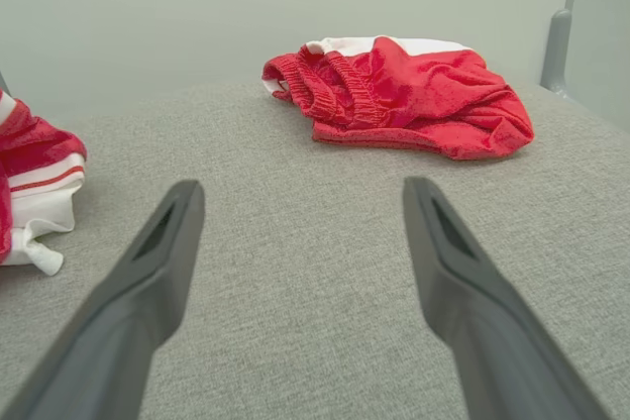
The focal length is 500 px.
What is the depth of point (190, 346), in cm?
22.1
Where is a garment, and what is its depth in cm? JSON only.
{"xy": [390, 93], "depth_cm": 33.7}
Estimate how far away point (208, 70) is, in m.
0.783
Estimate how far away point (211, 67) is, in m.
0.785
